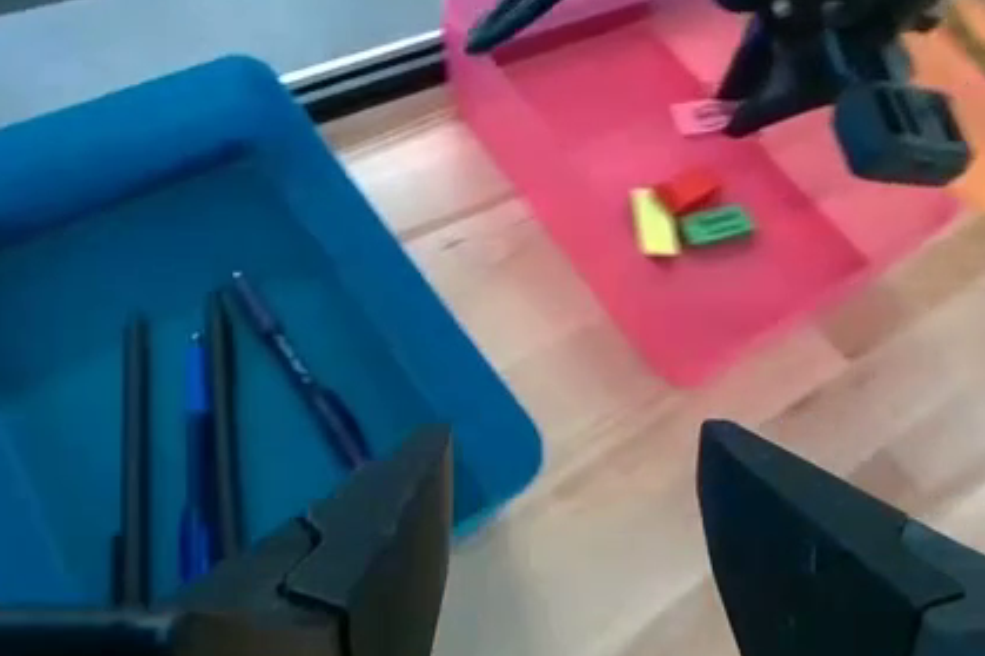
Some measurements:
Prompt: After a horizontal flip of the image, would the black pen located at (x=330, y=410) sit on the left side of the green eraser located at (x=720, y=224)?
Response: no

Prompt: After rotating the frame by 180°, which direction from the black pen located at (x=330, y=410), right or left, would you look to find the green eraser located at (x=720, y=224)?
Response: left

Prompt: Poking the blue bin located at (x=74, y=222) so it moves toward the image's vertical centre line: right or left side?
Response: left

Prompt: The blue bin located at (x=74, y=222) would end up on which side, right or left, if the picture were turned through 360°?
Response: left

